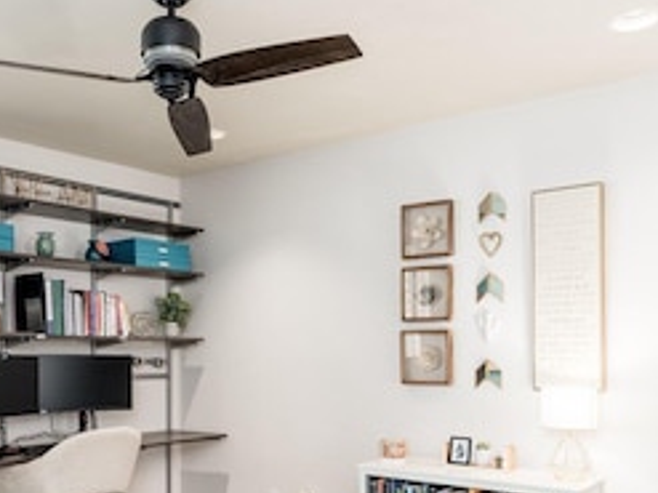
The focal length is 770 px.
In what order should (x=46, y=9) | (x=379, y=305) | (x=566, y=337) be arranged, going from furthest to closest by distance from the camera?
(x=379, y=305), (x=566, y=337), (x=46, y=9)

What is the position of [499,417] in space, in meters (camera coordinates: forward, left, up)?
(3.79, -0.82, -0.85)

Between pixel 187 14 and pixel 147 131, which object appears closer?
pixel 187 14

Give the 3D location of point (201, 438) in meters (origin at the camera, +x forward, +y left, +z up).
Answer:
(4.59, 0.80, -1.19)

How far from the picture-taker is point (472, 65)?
3426 millimetres

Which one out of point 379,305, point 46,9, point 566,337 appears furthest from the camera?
point 379,305

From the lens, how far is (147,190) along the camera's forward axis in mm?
5104

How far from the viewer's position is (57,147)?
14.8ft

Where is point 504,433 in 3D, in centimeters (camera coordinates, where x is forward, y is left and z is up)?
(376, -84, -92)

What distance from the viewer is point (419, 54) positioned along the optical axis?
3284 millimetres

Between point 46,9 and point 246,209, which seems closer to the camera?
point 46,9

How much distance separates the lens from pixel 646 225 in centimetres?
350

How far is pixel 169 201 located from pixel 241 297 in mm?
884

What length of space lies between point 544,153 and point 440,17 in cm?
113

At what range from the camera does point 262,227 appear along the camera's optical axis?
482 centimetres

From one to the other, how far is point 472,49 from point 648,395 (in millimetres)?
1632

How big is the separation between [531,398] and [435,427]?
0.55 metres

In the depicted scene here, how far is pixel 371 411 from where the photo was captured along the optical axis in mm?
4248

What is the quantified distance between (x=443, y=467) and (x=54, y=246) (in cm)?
250

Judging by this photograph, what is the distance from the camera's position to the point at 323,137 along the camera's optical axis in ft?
14.6

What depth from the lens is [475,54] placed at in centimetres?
331

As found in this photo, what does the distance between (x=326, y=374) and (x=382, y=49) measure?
1.97 metres
